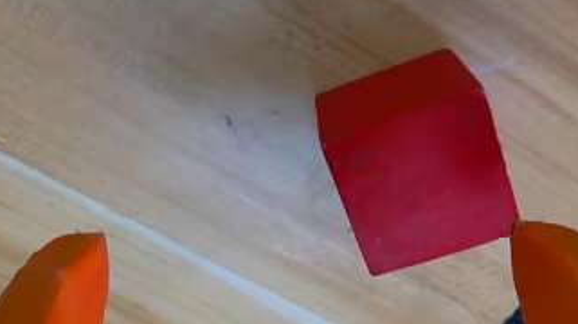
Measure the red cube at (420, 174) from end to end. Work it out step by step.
Real span ≈ 5.3 cm
Endpoints: (386, 70), (447, 253)
Span in the image = √((447 − 386)² + (253 − 70)²) = 193 px
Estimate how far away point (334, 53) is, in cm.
19.9
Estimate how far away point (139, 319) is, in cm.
24.0
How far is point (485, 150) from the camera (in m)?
0.17
